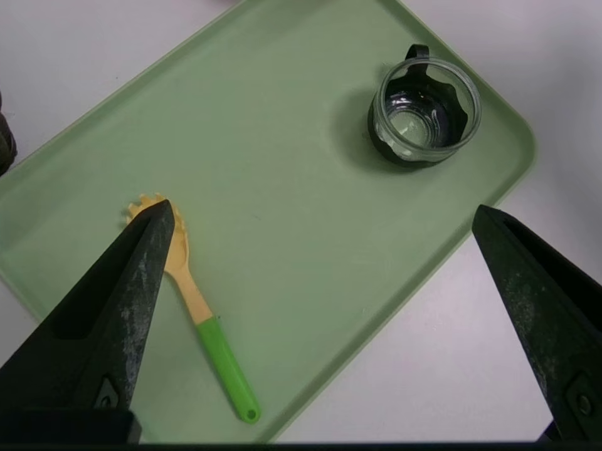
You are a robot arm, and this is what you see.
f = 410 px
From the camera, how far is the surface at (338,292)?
Around 0.305 meters.
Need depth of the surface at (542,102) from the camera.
Around 0.362 meters.
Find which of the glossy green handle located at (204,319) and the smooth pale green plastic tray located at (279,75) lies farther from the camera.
The smooth pale green plastic tray.
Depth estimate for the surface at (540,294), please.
Around 0.092 meters.
